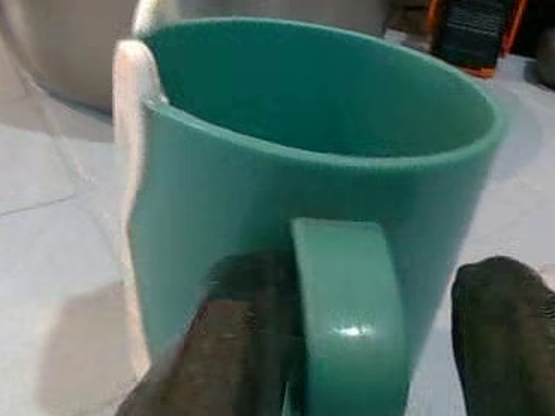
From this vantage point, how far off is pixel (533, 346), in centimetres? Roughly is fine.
The estimated depth of pixel (533, 346) from the camera is 7 centimetres.
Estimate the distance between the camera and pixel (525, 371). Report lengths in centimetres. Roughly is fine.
The picture puts pixel (525, 371) at a depth of 6 centimetres.
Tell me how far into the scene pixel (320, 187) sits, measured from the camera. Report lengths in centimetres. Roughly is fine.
From the lens, pixel (320, 187) is about 10 centimetres away.
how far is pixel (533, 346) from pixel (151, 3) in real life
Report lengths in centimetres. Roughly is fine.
Going straight from pixel (151, 3) to pixel (533, 346) covers 12 centimetres.
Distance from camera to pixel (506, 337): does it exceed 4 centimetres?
yep
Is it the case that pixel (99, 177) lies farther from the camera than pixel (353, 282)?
yep
